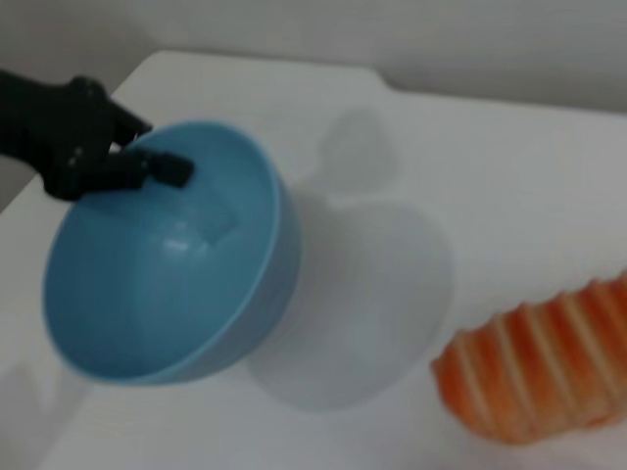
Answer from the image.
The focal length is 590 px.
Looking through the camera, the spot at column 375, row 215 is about 17.3 inches away.
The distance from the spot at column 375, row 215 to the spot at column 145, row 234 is 6.6 inches.
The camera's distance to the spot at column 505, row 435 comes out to 10.8 inches.
